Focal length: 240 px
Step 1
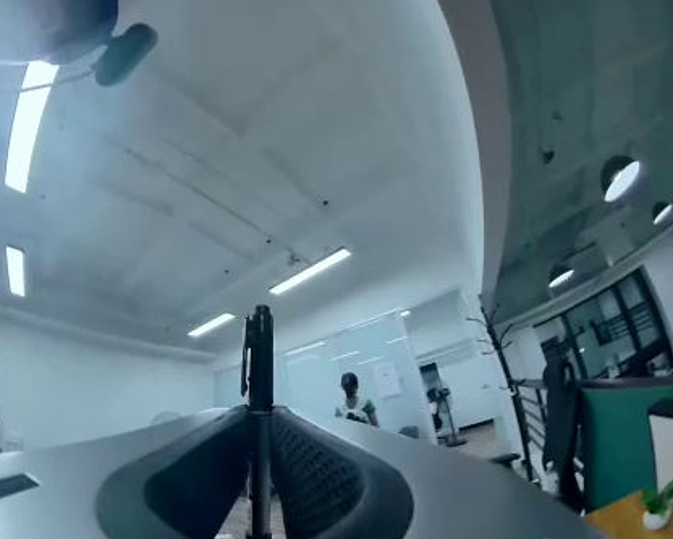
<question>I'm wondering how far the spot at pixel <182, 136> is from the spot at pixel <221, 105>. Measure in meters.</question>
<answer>About 0.57 meters</answer>
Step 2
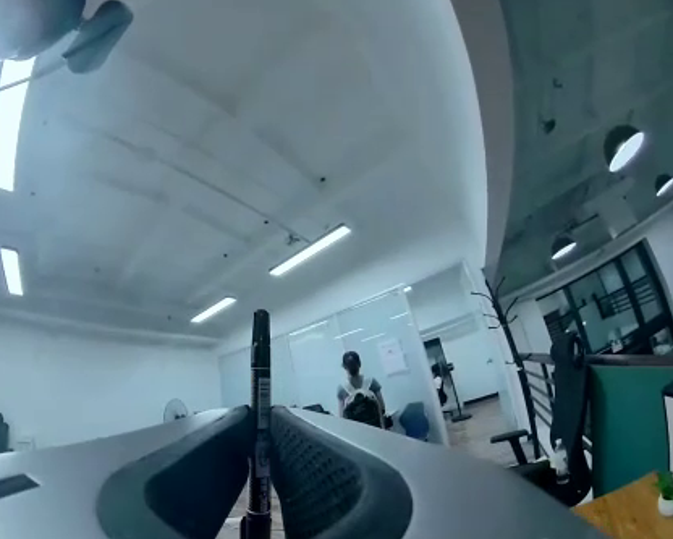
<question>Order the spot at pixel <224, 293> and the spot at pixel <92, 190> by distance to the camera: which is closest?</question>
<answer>The spot at pixel <92, 190></answer>
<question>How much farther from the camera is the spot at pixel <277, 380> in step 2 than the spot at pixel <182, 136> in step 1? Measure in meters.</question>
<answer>2.20 meters</answer>
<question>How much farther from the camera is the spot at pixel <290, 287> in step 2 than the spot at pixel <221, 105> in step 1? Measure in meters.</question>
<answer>2.84 meters</answer>
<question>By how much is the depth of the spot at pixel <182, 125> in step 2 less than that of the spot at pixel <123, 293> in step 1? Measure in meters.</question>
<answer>1.62 meters</answer>
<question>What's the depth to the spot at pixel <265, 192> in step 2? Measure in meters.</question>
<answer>About 3.34 meters</answer>
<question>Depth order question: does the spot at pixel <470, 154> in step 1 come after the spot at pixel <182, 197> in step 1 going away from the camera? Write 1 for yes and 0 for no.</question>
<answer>0</answer>
